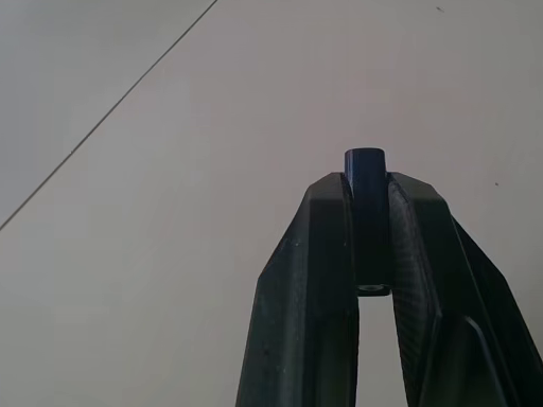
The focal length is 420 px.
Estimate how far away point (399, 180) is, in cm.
8.7
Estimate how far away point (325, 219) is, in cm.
7.2
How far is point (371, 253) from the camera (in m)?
0.08
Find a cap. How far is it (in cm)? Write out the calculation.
Position in the image: (366, 174)
Opposite edges: (363, 149), (378, 295)
Size in the image = sqrt((378 - 363)^2 + (295 - 149)^2) = 147 px
Physical size ≈ 3.3 cm
Depth = focal length * physical size / size in the image = 420 * 3.3 / 147 = 9.4 cm
